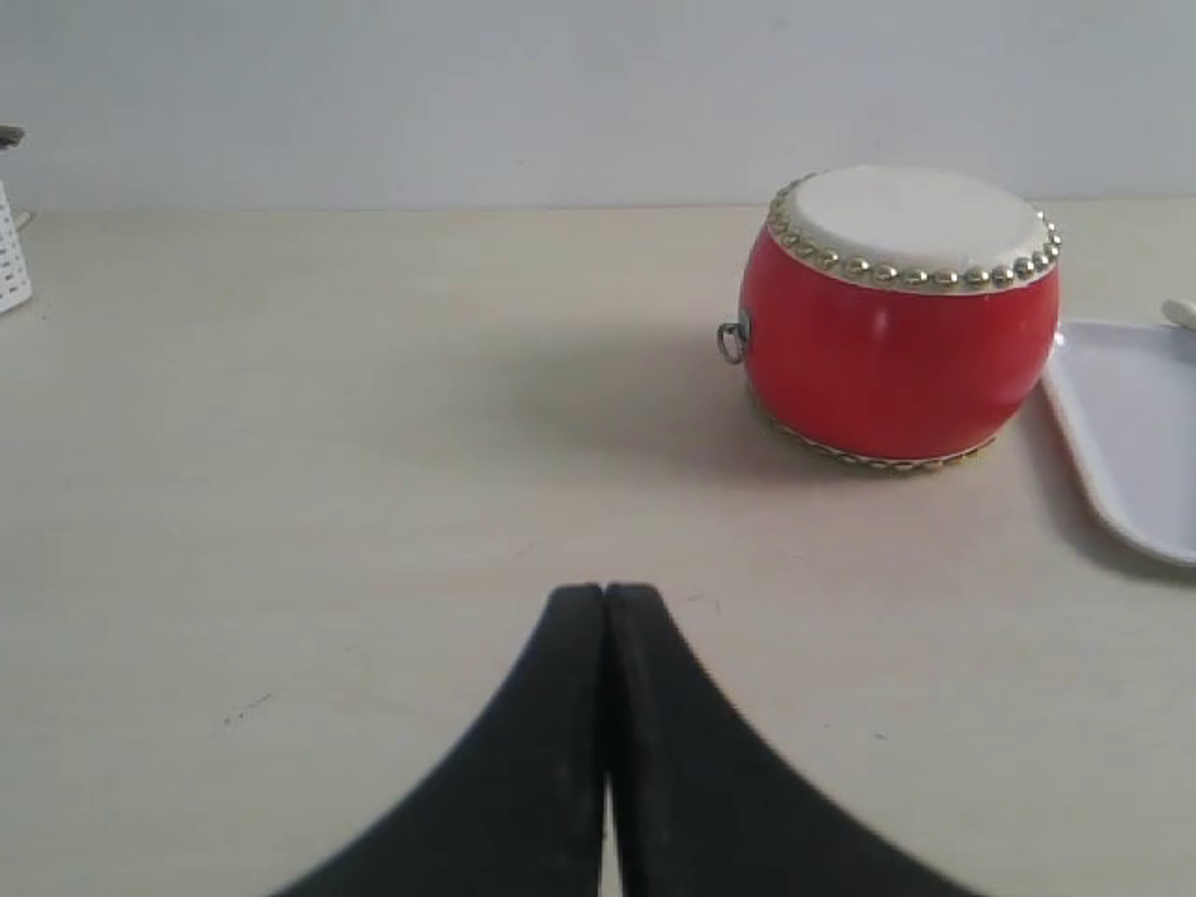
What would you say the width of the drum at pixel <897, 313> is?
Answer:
133 mm.
